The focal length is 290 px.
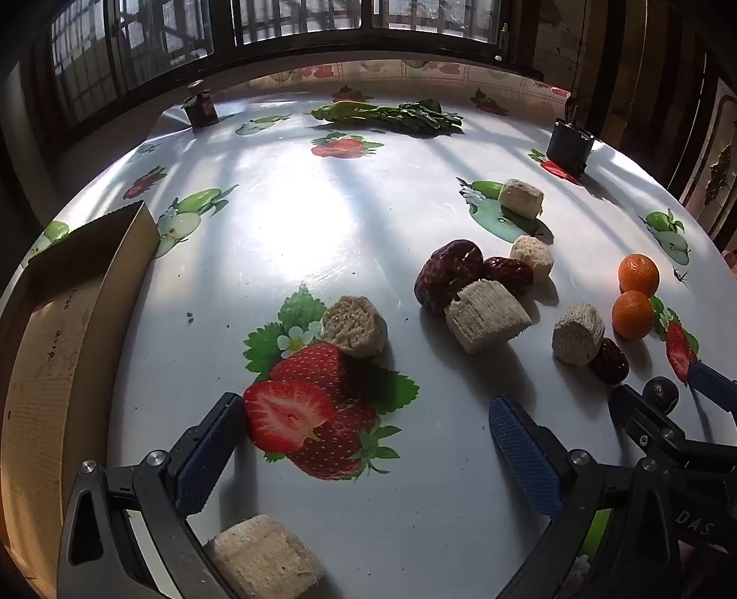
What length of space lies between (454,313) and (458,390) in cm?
3.3

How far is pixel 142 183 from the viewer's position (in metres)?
0.268

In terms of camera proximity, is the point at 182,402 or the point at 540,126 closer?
the point at 182,402

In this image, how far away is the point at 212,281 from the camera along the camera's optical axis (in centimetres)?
15.3

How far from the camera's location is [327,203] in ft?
0.649

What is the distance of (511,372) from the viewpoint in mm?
118

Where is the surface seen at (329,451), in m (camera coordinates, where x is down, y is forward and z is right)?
(0.058, 0.099, -0.015)

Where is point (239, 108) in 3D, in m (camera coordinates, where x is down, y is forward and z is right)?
(-0.385, 0.441, -0.256)

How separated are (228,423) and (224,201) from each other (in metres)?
0.186

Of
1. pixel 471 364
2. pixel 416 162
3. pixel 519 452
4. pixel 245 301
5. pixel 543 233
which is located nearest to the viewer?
pixel 519 452

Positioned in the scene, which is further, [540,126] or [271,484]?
[540,126]

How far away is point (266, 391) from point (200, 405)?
33 millimetres

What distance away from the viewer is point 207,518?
3.00 inches

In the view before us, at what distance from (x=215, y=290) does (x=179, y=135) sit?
476 mm

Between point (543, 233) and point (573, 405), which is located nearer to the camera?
point (573, 405)

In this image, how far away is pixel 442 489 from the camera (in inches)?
3.48

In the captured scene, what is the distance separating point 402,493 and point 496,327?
0.073 m

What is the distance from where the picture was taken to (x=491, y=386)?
0.115 m

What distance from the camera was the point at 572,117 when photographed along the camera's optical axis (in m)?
0.245

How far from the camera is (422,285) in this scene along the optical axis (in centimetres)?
12.8

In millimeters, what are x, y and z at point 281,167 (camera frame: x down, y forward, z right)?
(-124, 242, -81)

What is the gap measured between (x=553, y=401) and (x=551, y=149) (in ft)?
1.102

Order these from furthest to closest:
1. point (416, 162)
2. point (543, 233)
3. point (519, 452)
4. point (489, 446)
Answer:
point (416, 162)
point (543, 233)
point (489, 446)
point (519, 452)
